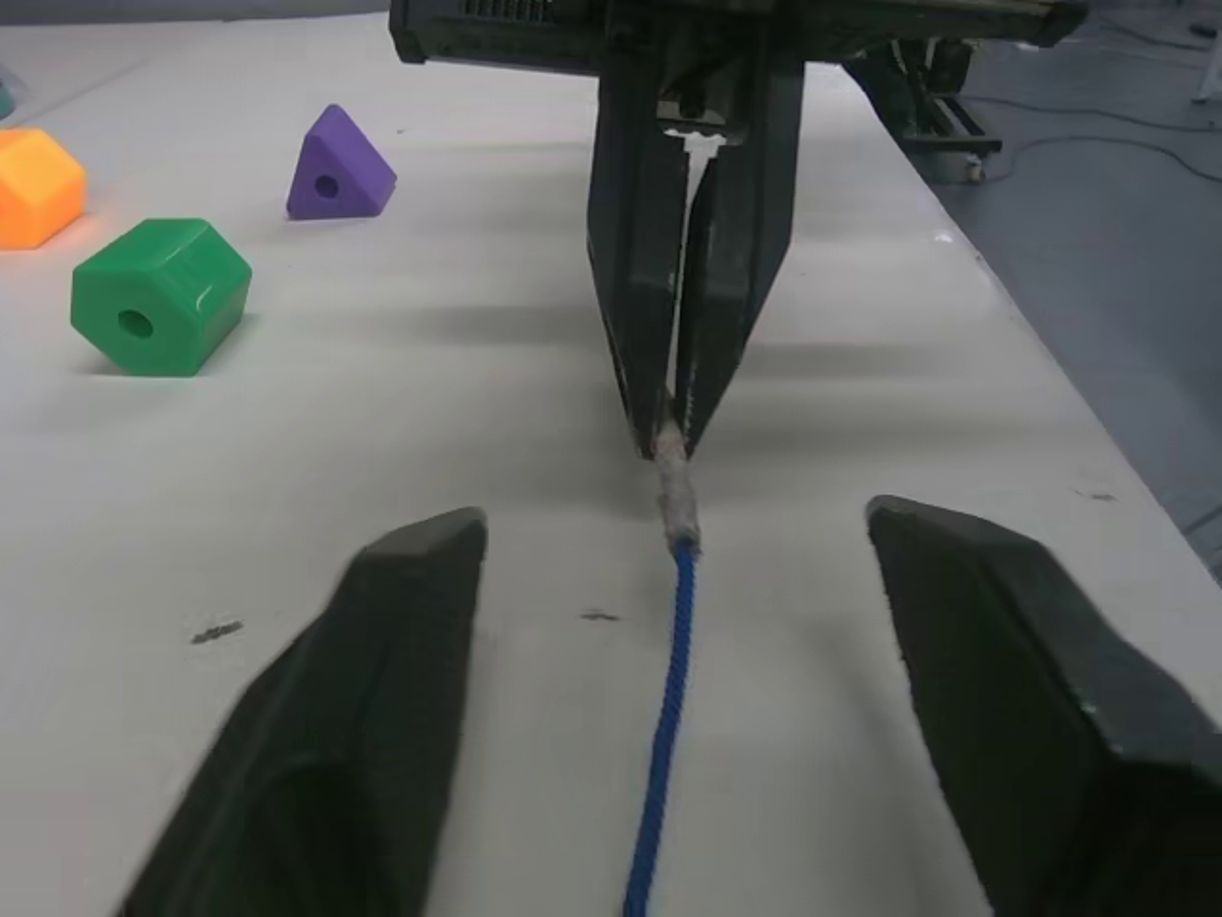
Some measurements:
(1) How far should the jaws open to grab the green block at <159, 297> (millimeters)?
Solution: 40 mm
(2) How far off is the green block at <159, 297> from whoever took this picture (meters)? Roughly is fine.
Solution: 0.17 m
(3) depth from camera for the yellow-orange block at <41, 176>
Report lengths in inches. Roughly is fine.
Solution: 9 in
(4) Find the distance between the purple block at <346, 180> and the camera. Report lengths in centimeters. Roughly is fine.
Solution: 24 cm
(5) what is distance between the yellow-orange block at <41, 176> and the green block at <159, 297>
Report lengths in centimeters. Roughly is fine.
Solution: 12 cm
